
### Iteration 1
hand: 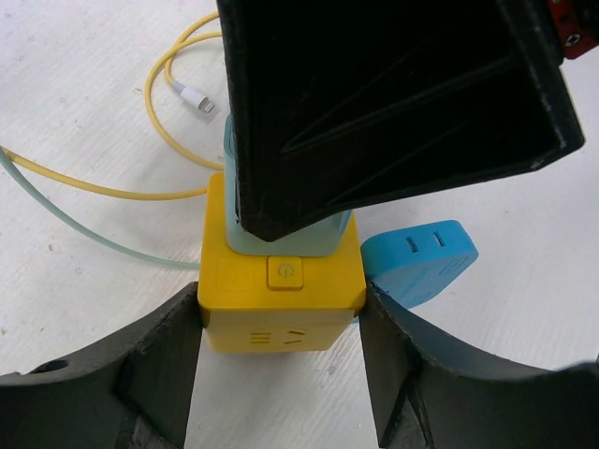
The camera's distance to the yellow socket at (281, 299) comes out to 123 millimetres.
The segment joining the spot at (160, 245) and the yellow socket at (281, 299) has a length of 104 millimetres.
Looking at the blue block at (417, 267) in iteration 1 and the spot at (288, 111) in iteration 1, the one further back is the blue block at (417, 267) in iteration 1.

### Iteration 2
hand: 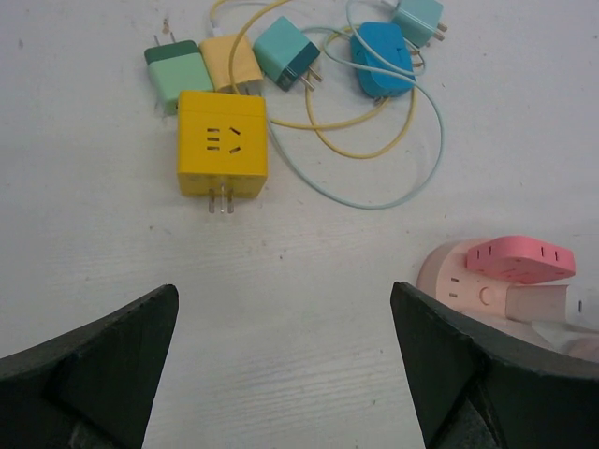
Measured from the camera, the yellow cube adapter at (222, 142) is 239 millimetres away.
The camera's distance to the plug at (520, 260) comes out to 257 millimetres.
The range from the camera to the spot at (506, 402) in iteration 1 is 46 millimetres.

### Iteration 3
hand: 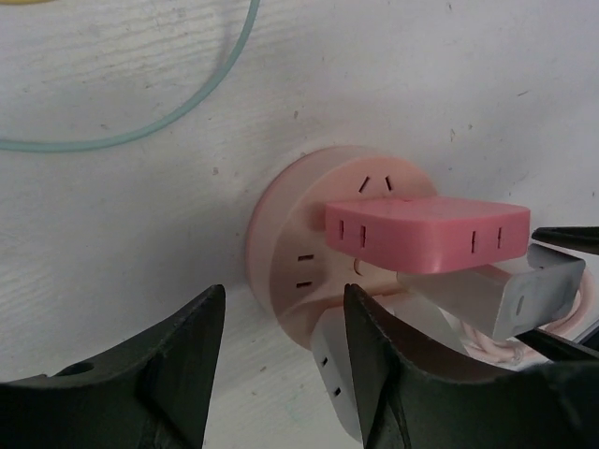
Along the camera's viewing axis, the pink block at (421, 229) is 114 millimetres out.
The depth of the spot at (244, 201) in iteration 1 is 94 millimetres.
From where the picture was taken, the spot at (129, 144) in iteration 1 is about 207 millimetres away.
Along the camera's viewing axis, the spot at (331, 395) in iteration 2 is 285 millimetres out.
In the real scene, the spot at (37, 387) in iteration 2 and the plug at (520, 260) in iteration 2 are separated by 278 millimetres, point to point.
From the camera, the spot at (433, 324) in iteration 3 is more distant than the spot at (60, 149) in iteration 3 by 39 millimetres.
